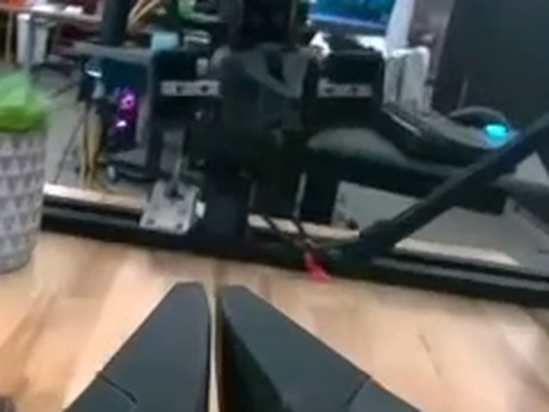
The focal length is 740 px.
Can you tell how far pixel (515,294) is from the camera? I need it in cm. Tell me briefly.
In camera coordinates, pixel (515,294) has a depth of 60.7 centimetres.
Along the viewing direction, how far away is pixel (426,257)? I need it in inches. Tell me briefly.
The distance between the lens and pixel (426,257) is 24.6 inches.
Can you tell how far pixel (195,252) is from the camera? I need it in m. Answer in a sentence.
From the viewpoint of this photo, pixel (195,252) is 0.572 metres away.
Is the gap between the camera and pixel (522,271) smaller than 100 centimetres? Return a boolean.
True
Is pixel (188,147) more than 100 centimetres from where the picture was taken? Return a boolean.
False
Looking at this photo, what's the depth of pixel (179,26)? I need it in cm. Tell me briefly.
The camera sees pixel (179,26) at a depth of 56.3 centimetres.
